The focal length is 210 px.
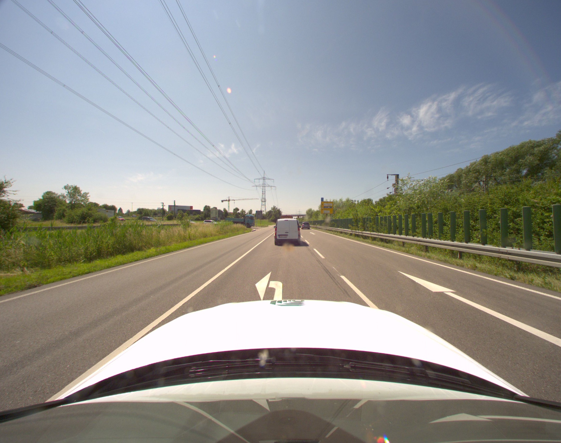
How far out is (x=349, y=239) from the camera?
18016 mm

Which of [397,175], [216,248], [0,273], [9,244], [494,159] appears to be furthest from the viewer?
[494,159]

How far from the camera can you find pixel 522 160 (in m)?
40.6

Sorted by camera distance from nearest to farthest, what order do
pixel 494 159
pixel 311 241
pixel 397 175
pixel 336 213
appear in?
pixel 311 241 < pixel 397 175 < pixel 336 213 < pixel 494 159

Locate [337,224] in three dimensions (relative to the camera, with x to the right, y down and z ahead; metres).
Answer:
(7.21, 0.58, 28.49)

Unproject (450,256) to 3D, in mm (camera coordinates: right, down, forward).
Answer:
(6918, 1478, 8765)

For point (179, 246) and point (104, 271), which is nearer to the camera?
point (104, 271)

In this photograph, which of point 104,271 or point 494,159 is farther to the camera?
point 494,159

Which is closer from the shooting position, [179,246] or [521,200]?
[521,200]

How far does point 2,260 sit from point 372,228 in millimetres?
18572

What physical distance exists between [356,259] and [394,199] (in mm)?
14121

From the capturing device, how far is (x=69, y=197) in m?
60.9

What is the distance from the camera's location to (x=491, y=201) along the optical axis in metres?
9.59

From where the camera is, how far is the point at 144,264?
8225mm

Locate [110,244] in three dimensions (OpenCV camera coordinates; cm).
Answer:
(-799, 111, 964)

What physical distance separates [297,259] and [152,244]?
9.76 metres

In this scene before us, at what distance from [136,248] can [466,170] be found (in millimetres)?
71441

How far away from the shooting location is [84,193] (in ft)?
211

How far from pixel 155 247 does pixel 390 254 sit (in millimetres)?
13202

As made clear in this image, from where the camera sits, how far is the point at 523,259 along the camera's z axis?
18.8 feet

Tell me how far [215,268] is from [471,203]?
12600mm

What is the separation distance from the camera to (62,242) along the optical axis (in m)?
8.17

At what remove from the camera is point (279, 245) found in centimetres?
1390
